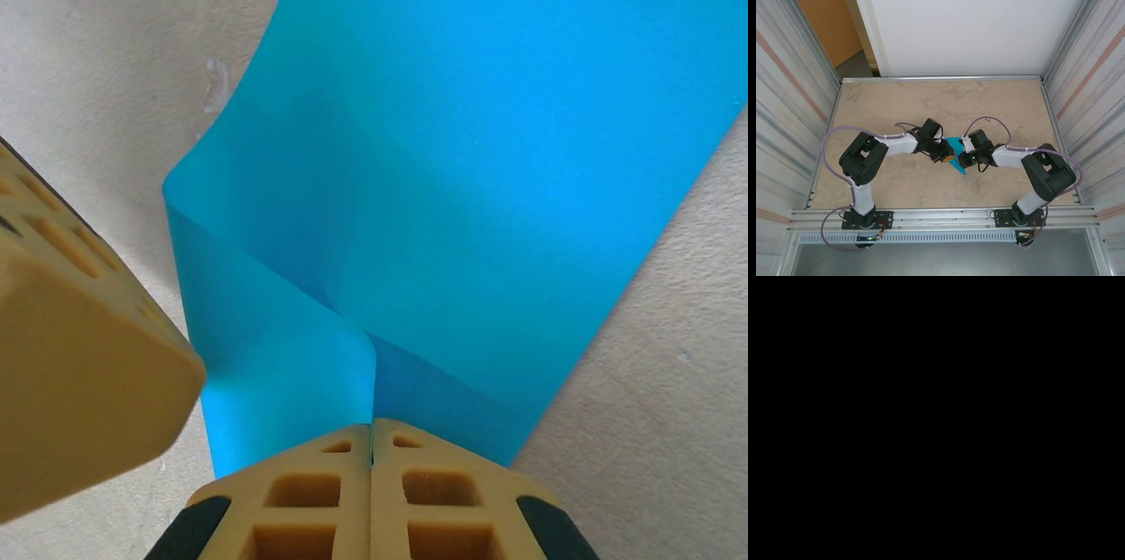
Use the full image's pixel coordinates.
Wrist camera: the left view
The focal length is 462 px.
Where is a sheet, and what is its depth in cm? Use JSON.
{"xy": [467, 176], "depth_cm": 9.0}
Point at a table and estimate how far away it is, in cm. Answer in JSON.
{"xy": [94, 94], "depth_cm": 13.6}
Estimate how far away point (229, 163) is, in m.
0.11
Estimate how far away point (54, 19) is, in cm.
14.5
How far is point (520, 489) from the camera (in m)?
0.07
